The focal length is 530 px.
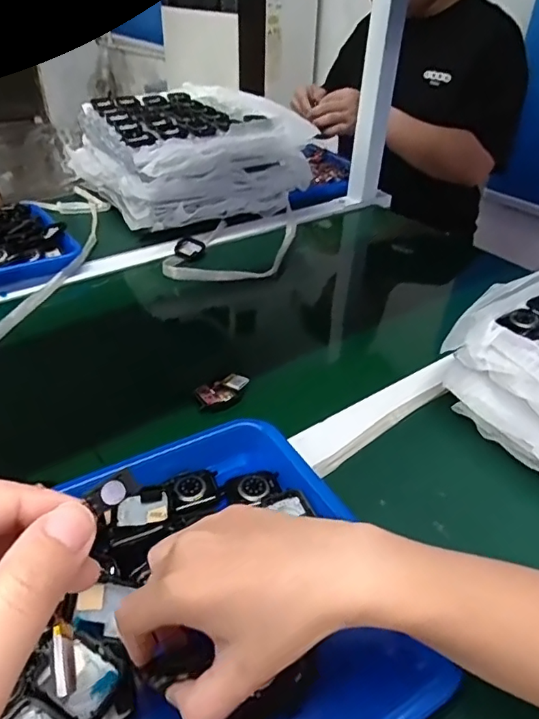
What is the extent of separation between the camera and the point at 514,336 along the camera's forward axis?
46.2 cm

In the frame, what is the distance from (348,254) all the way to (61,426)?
0.738 m

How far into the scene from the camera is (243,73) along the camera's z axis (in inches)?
63.28

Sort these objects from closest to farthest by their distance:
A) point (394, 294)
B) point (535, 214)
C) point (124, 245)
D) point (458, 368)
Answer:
point (458, 368)
point (124, 245)
point (535, 214)
point (394, 294)

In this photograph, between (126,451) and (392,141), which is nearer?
(392,141)

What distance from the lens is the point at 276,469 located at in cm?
43.2

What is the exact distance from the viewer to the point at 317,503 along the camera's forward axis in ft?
1.300

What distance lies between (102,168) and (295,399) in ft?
2.078

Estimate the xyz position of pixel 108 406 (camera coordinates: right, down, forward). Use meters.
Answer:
(-0.389, 0.114, 1.267)

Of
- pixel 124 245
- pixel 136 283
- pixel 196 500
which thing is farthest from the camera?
pixel 136 283

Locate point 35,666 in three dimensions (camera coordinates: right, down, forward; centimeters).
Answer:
(-12.8, 16.8, 28.8)

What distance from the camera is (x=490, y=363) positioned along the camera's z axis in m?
0.470

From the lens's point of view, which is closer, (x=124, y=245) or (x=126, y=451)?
(x=124, y=245)

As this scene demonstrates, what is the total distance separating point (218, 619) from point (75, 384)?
105.2cm

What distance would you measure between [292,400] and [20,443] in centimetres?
60.2

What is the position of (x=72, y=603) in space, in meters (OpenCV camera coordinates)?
(-0.119, 0.147, 0.317)

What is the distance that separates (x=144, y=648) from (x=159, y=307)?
26.06 inches

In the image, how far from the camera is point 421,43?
1.052 metres

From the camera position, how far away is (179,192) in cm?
78.5

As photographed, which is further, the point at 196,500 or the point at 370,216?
the point at 370,216

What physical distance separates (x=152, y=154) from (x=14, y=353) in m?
0.611

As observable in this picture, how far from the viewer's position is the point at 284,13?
1543 millimetres

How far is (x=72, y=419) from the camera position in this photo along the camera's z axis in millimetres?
1205
